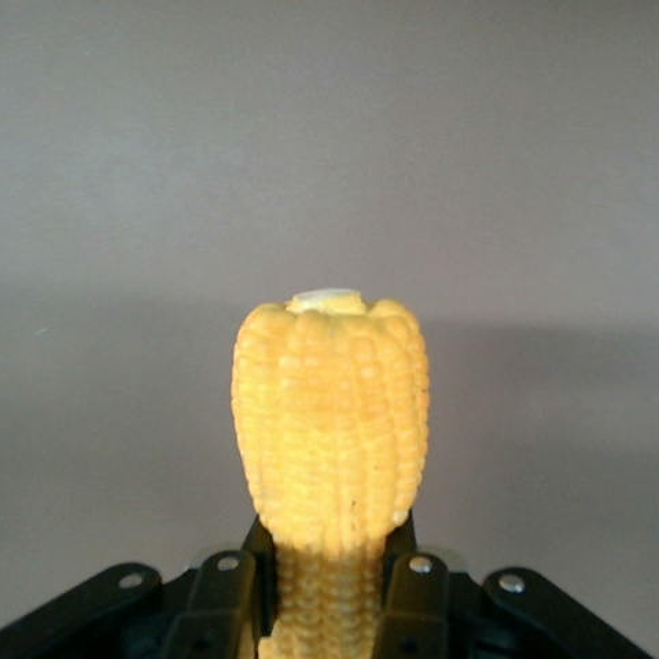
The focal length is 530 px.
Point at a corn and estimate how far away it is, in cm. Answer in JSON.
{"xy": [331, 383], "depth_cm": 11.5}
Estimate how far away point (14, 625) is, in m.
0.098
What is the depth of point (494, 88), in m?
0.261
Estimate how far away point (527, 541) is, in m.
0.297
